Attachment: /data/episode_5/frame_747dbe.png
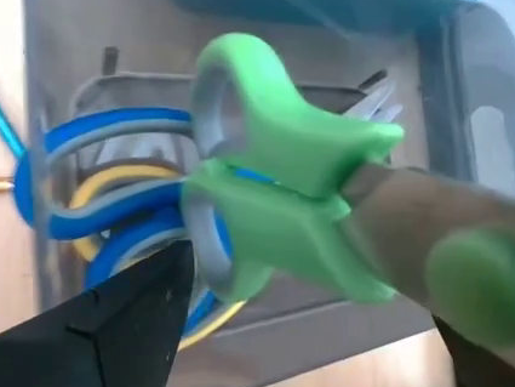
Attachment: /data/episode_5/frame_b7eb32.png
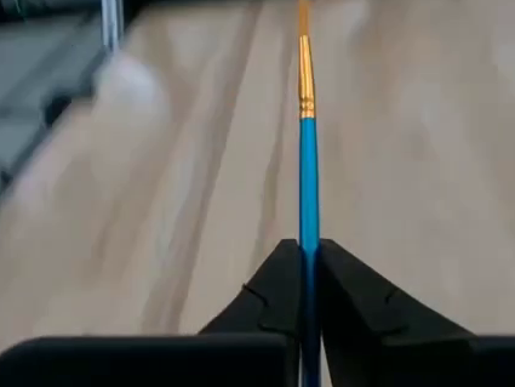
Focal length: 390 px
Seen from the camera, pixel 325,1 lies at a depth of 0.496 m.
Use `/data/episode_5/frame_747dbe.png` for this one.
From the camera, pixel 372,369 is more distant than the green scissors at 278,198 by 0.134 m.
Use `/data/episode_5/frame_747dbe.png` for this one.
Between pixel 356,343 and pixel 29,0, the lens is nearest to pixel 29,0.
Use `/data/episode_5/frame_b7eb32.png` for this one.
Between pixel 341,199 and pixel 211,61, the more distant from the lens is pixel 211,61.
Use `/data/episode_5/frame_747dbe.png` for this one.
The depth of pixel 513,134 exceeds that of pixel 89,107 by 0.033 m.
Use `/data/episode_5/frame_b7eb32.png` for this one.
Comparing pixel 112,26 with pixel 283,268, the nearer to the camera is pixel 283,268.
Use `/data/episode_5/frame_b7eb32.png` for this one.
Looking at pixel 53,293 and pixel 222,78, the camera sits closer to pixel 53,293.
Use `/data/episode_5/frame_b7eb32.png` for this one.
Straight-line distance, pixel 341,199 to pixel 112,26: 0.422 m.
